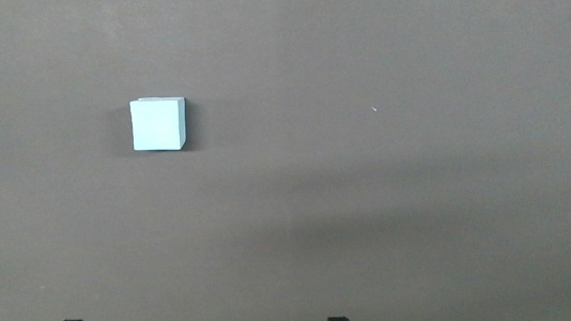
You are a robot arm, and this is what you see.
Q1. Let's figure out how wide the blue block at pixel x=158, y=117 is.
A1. roughly 6.2 centimeters

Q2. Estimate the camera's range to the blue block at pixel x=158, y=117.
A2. It's about 50.0 centimeters away.

